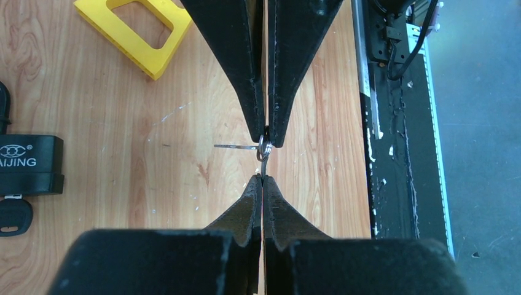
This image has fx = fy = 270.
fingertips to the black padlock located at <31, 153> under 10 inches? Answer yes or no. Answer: Yes.
